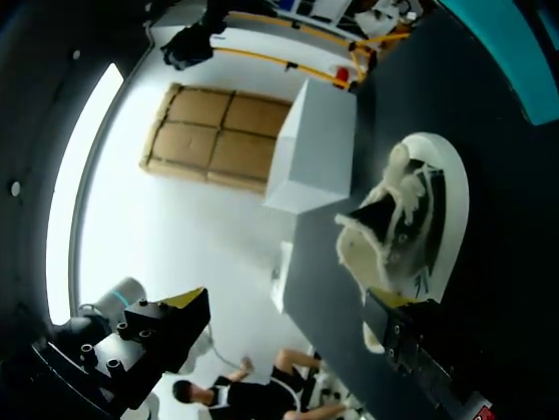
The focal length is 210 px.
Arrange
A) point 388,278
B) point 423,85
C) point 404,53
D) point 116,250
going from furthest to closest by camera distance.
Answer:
point 116,250 → point 404,53 → point 423,85 → point 388,278

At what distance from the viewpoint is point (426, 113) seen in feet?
0.770

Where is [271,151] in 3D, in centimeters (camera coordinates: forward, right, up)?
(154.1, -5.8, 43.2)

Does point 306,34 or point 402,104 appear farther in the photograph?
point 306,34

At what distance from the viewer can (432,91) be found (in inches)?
8.62

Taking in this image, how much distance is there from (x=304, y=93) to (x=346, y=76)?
1777 millimetres

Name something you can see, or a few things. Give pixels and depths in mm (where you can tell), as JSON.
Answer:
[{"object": "shoe", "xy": [414, 216], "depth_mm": 162}, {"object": "shoebox", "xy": [529, 61]}]

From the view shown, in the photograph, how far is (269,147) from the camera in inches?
60.74

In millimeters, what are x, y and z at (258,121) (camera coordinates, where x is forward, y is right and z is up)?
(1562, -165, 691)

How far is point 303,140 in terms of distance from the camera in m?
0.435

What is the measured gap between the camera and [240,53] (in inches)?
45.94

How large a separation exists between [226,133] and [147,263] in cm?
118.5

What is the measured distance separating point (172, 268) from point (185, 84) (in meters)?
1.641

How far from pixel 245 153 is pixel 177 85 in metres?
0.944

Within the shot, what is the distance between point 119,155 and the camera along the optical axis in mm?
1446

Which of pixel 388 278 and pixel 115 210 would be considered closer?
pixel 388 278

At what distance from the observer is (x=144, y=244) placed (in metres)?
1.424

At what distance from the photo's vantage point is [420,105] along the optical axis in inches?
9.78
